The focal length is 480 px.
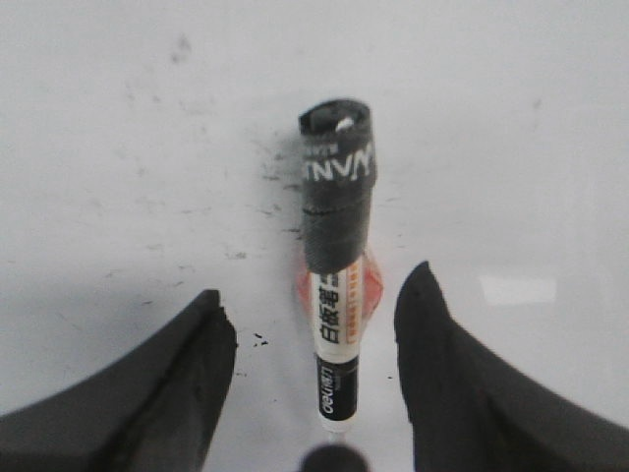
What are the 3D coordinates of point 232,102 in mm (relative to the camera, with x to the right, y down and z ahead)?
(-26, -35, 152)

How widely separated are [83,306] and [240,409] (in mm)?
78

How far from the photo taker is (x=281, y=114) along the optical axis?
6.02 inches

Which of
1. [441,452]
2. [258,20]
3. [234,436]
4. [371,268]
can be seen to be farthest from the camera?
[234,436]

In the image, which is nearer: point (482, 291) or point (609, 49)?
point (609, 49)

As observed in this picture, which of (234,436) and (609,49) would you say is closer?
(609,49)

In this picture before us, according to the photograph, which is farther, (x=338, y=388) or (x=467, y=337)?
(x=338, y=388)

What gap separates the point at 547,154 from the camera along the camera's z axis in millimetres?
157

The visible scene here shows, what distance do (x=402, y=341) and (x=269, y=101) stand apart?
0.082 meters

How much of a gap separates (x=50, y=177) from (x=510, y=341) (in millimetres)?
180

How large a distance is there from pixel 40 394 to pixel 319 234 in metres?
0.154

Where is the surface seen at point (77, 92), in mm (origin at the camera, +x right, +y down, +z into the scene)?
(-73, -37, 149)

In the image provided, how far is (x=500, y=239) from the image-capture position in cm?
17.1

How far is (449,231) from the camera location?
0.554ft

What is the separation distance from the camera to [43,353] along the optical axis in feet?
0.633

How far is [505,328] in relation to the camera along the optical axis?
0.190 m

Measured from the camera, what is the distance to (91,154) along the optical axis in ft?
0.515

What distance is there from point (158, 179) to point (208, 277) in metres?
0.041

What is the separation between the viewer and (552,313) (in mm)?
186

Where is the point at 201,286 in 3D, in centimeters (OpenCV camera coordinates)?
(-4.2, 2.7, 17.8)

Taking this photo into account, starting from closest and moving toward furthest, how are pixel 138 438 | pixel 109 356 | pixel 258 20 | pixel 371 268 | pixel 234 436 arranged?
1. pixel 138 438
2. pixel 258 20
3. pixel 371 268
4. pixel 109 356
5. pixel 234 436

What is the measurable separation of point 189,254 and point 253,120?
0.177 ft

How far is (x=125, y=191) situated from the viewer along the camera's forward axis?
0.162m
